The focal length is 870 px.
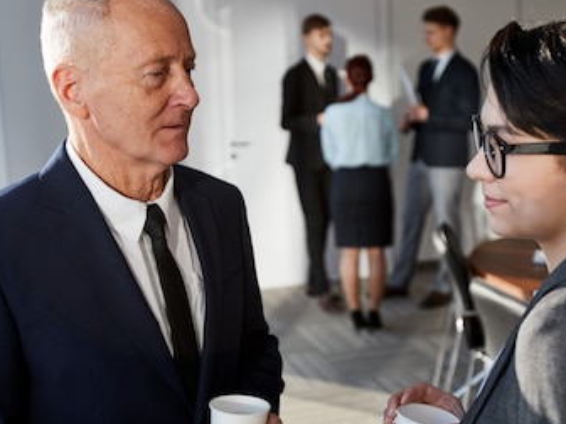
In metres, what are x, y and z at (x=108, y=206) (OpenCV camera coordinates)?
(-0.31, -0.01, 1.59)

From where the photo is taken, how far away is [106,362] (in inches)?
58.3

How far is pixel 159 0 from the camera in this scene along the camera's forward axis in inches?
60.8

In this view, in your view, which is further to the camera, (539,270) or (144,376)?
(539,270)

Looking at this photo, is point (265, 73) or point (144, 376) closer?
point (144, 376)

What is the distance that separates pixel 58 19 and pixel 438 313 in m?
4.83

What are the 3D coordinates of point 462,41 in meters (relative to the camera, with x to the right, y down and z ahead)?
(1.44, -1.37, 6.94)

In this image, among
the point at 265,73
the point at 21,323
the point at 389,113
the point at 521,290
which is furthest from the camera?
the point at 265,73

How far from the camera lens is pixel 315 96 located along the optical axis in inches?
246

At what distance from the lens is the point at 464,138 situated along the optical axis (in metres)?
5.99

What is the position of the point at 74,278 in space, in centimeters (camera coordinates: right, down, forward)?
(-35, 11, 149)

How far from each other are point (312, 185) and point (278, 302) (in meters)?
0.89

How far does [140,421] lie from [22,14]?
5.16 m

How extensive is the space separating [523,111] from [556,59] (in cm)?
8

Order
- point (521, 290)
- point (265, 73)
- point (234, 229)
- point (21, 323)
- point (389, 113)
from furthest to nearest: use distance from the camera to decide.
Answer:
point (265, 73) → point (389, 113) → point (521, 290) → point (234, 229) → point (21, 323)

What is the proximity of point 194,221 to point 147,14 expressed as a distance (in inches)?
16.1

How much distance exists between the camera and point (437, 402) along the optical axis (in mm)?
1558

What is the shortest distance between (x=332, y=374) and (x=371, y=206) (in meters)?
1.20

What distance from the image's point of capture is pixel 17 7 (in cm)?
612

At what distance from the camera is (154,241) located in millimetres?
1629

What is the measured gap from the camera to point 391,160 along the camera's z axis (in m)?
5.54

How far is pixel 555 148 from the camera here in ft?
3.63

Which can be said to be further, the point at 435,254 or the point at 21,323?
the point at 435,254
